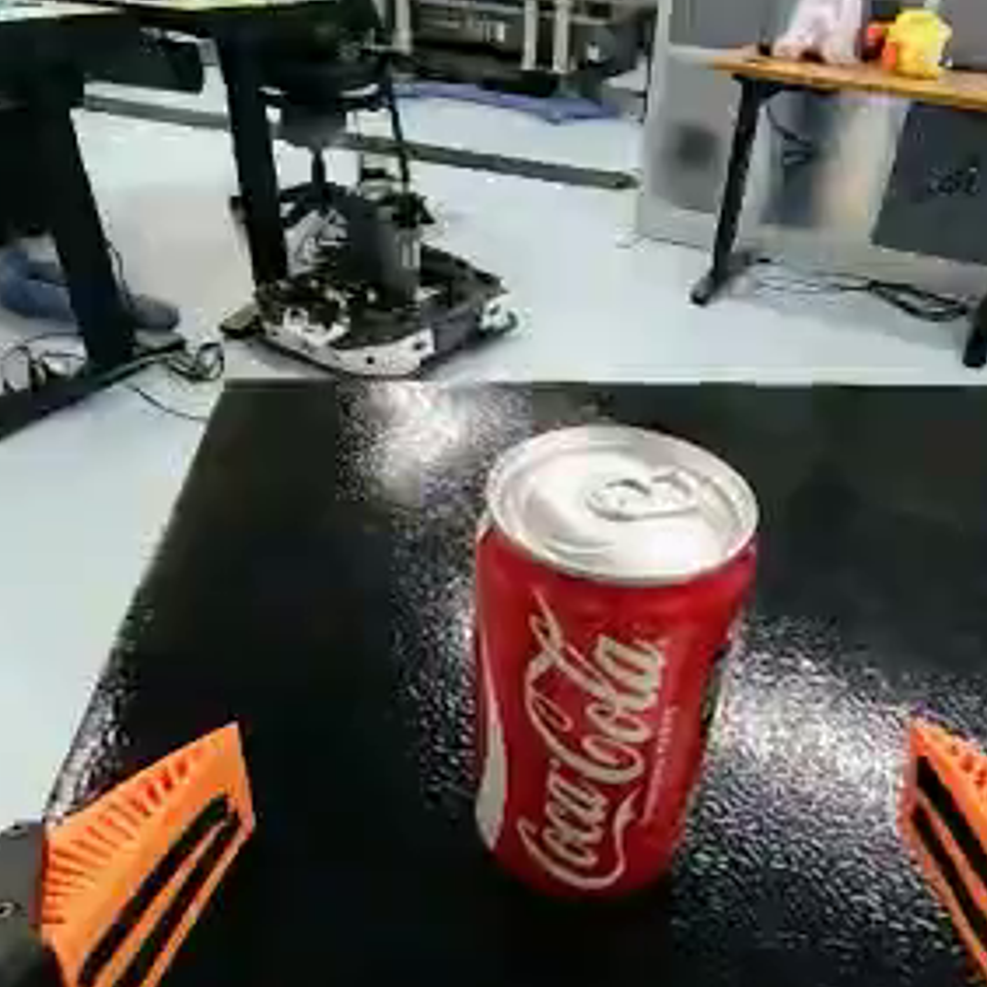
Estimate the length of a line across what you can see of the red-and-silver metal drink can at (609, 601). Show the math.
Real size: about 11.8 cm
Opposite edges: (572, 898), (631, 429)
Apparent size = sqrt((631 - 572)^2 + (898 - 429)^2) = 473 px
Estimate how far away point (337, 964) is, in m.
0.197
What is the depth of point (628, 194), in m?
3.755
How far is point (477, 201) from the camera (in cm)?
347.9
